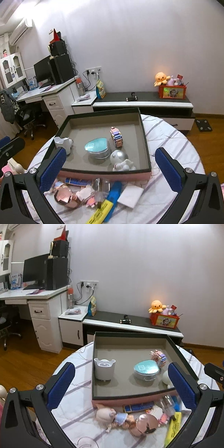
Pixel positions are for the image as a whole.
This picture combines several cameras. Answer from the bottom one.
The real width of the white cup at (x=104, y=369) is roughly 5.0 centimeters.
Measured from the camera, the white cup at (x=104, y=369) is 26.2 centimeters away.
